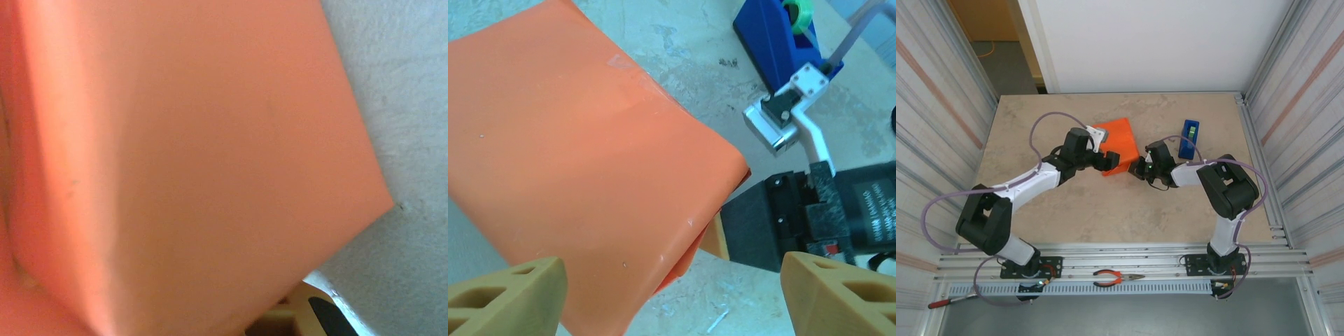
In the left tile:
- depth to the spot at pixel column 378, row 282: 7.6 cm.
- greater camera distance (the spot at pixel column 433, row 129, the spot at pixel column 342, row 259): The spot at pixel column 342, row 259.
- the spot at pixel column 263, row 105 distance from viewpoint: 6.0 cm.
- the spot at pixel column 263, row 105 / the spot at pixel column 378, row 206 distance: 4.0 cm.
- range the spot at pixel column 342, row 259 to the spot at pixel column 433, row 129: 4.4 cm.
